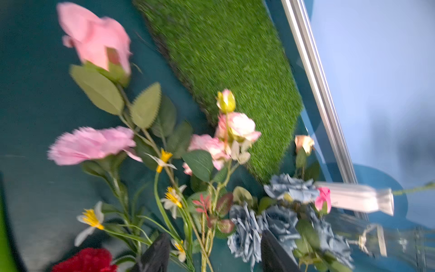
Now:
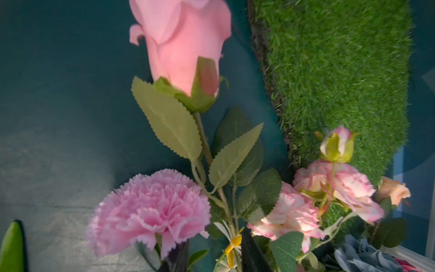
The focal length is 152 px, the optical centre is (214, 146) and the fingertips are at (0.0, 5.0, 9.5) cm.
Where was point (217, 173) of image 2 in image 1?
[137, 117]
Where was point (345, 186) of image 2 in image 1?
[235, 124]
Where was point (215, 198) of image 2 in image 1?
[142, 136]
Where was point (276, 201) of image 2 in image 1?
[190, 139]
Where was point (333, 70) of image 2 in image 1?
[223, 61]
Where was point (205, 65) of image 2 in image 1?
[112, 51]
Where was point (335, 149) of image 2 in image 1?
[223, 102]
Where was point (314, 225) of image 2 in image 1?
[219, 149]
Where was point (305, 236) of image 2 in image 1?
[213, 156]
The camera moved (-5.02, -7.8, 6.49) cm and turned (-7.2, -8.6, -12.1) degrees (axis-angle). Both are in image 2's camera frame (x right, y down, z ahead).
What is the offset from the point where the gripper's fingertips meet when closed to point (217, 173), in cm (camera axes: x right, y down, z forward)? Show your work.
Same point in image 1: (137, 117)
Lens distortion: small
Corrected for the turn = (137, 117) rotated by (7.2, 8.6, 12.1) degrees = (171, 86)
Disparity in y = 86 - 173 = -87 px
Pixels from centre = 86 - 146 = -60 px
Depth = (focal length · move down - pixels from centre · move ahead) / disparity = (152 · (-7.8) - (-60) · 6.49) / (-87) = (-1185.6 - (-389.4)) / (-87) = -796.2 / (-87) = 9.2 cm
Right of the camera ≈ 0.1 cm
Down from the camera ≈ 1.5 cm
Offset = (right, down, depth) - fingertips = (0.1, 1.5, 9.2) - (0.0, 5.0, 9.5) = (0.1, -3.5, -0.3) cm
Between the fingers? no
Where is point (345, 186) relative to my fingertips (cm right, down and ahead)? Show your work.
Same point in image 1: (235, 124)
Lens distortion: small
Corrected for the turn = (235, 124) rotated by (7.2, 8.6, 12.1) degrees = (266, 111)
Disparity in x = 266 - 345 = -79 px
Pixels from centre = 266 - 214 = 52 px
Depth = (focal length · move right - pixels from centre · move ahead) / disparity = (152 · (-5.02) - 52 · 6.49) / (-79) = (-763.04 - 337.48) / (-79) = -1100.52 / (-79) = 13.9 cm
Right of the camera ≈ 12.0 cm
Down from the camera ≈ 3.4 cm
Offset = (right, down, depth) - fingertips = (12.0, 3.4, 13.9) - (0.0, 5.0, 9.5) = (12.0, -1.6, 4.4) cm
Between the fingers? no
